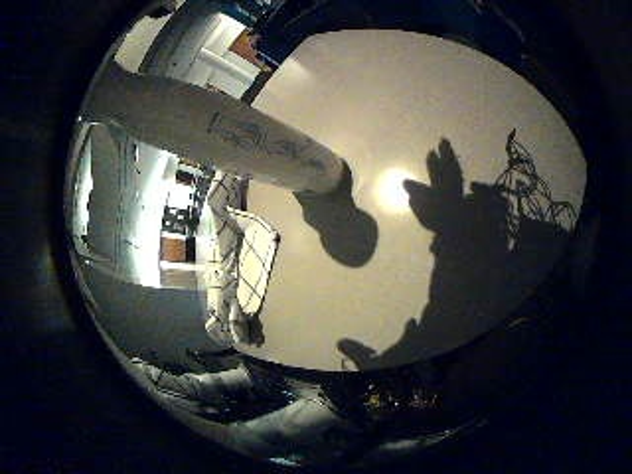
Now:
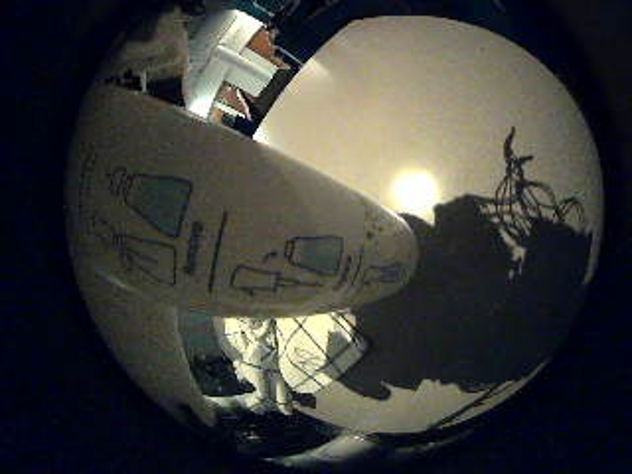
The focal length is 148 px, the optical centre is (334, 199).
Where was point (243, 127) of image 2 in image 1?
hidden
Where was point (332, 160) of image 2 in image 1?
hidden
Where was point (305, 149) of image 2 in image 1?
hidden
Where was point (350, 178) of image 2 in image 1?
hidden
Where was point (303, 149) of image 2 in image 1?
hidden
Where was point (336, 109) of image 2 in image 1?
[279, 111]
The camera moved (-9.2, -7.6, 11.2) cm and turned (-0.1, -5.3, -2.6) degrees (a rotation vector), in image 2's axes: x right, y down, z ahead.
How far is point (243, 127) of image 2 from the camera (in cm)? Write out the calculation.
In image 1: hidden, so can't triangulate
Depth ~ 135.2 cm
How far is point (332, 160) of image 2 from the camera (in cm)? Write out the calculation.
In image 1: hidden, so can't triangulate
Depth ~ 17.7 cm
